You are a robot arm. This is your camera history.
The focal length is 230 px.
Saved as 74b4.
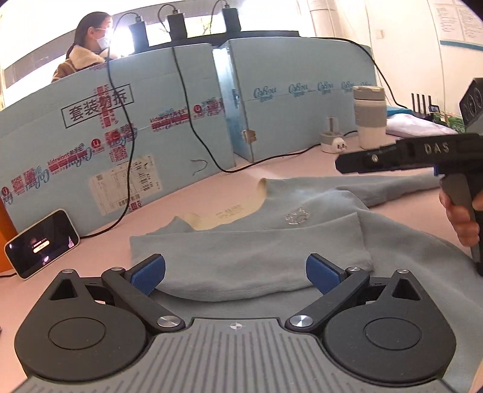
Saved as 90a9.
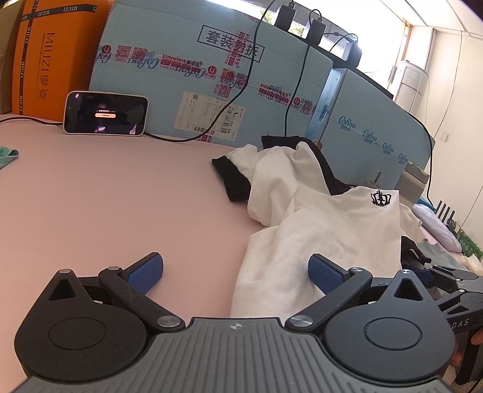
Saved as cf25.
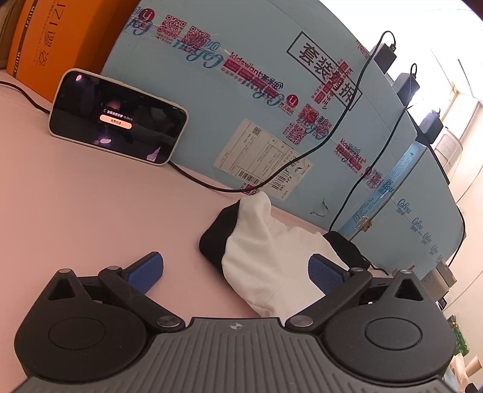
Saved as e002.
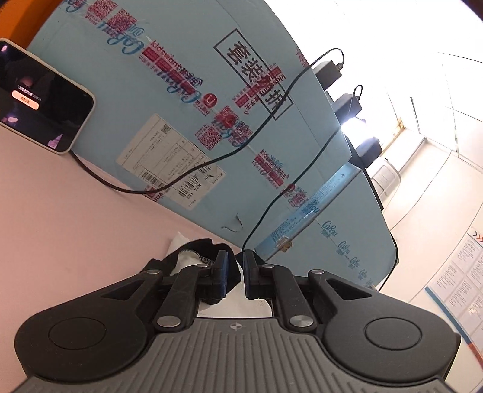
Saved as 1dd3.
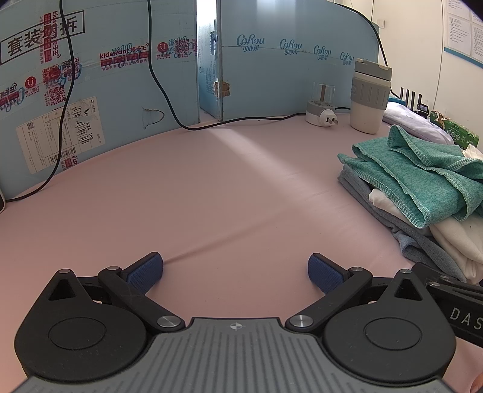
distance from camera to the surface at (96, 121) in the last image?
The camera is 26.2cm from the surface at (96, 121) in the last image.
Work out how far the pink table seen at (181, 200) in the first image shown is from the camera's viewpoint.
Roughly 39.6cm from the viewpoint.
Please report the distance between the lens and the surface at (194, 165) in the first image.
It's about 43.8cm away.
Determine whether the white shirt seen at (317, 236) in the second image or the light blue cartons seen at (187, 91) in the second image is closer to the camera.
The closer one is the white shirt.
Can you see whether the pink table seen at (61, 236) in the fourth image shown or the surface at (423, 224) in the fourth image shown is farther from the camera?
The farther one is the surface at (423, 224) in the fourth image shown.
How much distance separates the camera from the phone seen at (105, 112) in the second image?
That's 31.2cm.
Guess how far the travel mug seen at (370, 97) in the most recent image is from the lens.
Depth: 33.8cm.
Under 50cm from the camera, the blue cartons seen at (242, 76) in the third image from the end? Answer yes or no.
Yes.
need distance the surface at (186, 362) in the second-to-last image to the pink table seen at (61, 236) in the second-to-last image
Close to 14.6cm.
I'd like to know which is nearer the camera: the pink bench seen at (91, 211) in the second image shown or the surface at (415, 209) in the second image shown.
the pink bench seen at (91, 211) in the second image shown
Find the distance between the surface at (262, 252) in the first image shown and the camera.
21.8cm, roughly.
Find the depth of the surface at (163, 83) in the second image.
Approximately 34.6cm.
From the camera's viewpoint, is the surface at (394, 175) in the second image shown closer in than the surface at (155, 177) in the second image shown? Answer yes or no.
No.
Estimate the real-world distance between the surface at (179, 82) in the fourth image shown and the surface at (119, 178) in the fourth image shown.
Roughly 13.2cm.
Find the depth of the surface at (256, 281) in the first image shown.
18.8cm from the camera.
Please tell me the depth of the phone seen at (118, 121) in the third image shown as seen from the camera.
About 20.2cm.
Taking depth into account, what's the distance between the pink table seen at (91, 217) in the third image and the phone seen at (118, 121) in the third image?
Estimated: 11.3cm.
